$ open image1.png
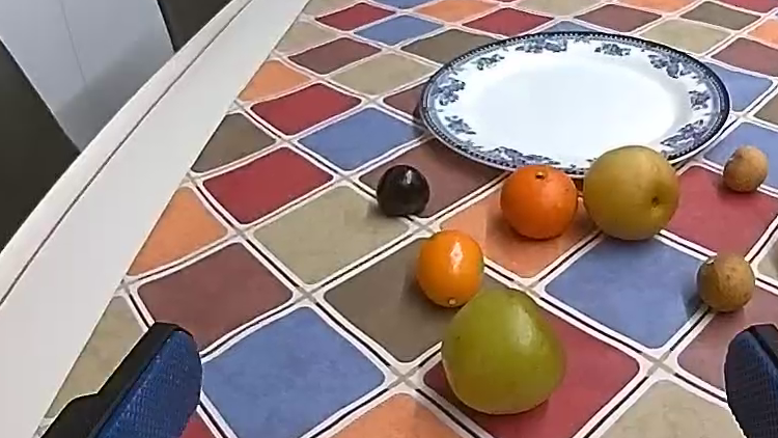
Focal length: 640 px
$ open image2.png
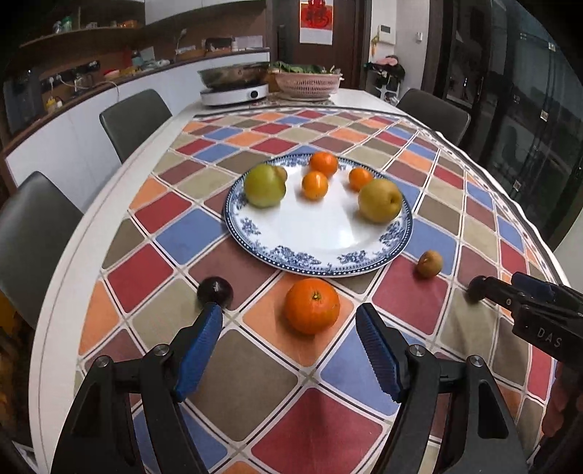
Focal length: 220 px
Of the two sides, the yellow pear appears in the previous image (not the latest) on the right.
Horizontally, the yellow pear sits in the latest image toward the right.
